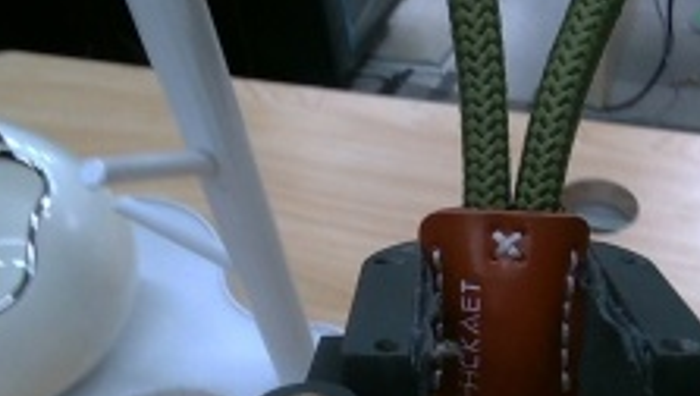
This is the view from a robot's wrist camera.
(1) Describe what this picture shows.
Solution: A dark gripper holds a brown leather tab with white stitching and a green braided cord, above a light wooden table with a white stand and a rounded white object on the left.
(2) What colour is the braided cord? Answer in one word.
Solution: Green
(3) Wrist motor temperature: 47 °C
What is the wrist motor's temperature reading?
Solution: The wrist motor temperature reads 47 °C.
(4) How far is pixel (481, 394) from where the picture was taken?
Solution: 92 mm
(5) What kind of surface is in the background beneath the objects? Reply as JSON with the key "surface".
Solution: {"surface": "light wooden table"}
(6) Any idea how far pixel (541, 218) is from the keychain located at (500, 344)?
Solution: 18 mm
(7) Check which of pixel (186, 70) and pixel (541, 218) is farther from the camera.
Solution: pixel (186, 70)
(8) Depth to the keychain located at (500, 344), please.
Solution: 91 mm
